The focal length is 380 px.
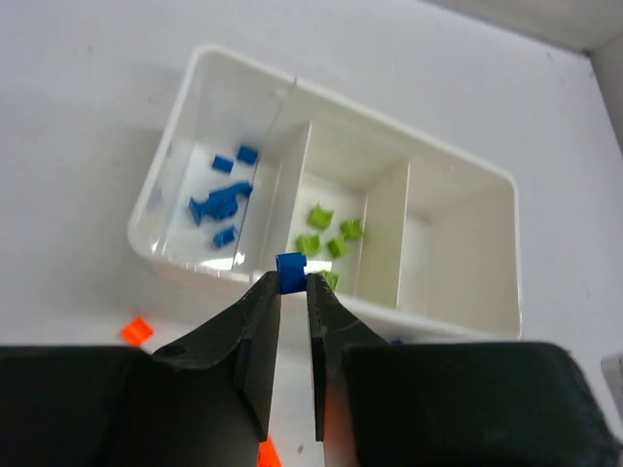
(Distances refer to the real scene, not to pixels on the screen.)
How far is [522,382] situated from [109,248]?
0.282 meters

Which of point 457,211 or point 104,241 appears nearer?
point 104,241

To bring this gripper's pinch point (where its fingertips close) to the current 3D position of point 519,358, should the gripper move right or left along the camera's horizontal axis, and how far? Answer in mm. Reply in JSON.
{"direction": "right", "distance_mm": 24}

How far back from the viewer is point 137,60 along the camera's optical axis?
0.310m

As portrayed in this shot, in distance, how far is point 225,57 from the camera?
0.782 feet

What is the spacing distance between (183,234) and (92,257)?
0.062 meters

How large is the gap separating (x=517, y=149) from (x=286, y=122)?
1.120ft

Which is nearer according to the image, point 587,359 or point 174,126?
point 174,126

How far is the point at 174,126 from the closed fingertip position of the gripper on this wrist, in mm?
122

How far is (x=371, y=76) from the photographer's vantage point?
0.412m

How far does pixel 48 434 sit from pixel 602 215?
25.16 inches

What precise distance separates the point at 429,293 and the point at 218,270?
0.742ft

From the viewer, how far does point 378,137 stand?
11.24 inches

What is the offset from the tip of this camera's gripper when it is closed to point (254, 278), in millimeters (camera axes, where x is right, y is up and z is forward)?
(-25, -5, 53)

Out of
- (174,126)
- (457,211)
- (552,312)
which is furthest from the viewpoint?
(552,312)

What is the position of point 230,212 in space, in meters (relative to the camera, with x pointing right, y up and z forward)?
(-0.063, 0.020, 0.289)

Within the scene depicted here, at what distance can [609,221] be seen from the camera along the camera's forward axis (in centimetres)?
51.8

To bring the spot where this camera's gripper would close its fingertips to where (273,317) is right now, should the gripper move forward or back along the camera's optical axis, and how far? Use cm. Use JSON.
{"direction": "back", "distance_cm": 3.0}

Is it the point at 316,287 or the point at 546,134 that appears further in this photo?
the point at 546,134

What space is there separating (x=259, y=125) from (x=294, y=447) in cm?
24.1

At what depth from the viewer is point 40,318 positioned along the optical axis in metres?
0.238

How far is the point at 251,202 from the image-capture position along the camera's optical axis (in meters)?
0.311

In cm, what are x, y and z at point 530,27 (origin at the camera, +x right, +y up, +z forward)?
(33.5, 32.7, 58.3)

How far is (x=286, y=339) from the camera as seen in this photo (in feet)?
0.971

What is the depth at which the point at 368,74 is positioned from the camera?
1.346 feet

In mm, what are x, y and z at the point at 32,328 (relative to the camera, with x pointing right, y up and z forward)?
(-175, -56, 235)

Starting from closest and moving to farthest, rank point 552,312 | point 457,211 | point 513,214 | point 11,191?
point 11,191 → point 513,214 → point 457,211 → point 552,312
